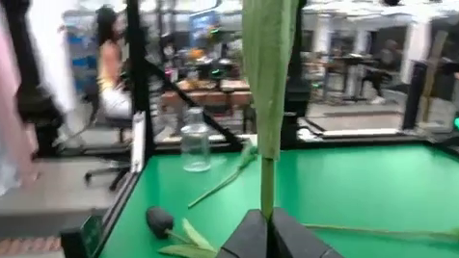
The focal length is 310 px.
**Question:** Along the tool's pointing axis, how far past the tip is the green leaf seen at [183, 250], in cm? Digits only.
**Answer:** 23.3

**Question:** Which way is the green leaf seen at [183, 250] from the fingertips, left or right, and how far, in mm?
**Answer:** 72 to the left

